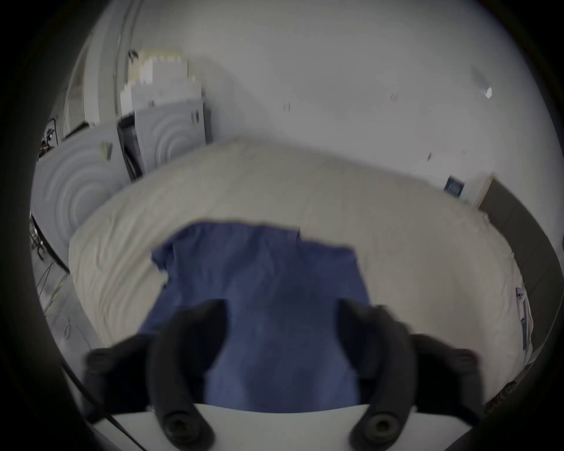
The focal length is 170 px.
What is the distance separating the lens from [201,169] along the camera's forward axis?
0.61 m

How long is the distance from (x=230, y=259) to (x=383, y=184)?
2.237 feet

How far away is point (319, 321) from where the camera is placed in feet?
0.71

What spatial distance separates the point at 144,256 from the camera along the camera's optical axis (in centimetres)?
27.5

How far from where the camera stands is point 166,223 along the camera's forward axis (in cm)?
36.0

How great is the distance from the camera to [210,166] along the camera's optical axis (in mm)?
639

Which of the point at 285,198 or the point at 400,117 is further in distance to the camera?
the point at 400,117

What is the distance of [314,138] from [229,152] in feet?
1.79

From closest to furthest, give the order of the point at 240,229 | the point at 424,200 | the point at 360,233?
1. the point at 240,229
2. the point at 360,233
3. the point at 424,200

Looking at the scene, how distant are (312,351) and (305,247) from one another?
18.4cm

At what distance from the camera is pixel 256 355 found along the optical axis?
171mm

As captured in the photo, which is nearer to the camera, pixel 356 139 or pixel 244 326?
pixel 244 326

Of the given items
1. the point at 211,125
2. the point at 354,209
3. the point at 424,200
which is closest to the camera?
the point at 354,209

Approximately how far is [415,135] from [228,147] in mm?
1143

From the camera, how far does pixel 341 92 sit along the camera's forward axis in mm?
730

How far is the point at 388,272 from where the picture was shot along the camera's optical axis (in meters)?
0.29

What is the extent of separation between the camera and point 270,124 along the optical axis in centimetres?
99.3

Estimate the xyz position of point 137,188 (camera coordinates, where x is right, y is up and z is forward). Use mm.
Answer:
(-589, 154, 496)

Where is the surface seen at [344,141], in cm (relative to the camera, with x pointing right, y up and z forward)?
(38.6, 53.2, 90.8)

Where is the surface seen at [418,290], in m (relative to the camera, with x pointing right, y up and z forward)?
(0.282, -0.134, 0.252)

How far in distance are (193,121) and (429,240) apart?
137.8cm

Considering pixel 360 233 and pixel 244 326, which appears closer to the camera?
pixel 244 326

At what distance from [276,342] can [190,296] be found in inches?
5.92
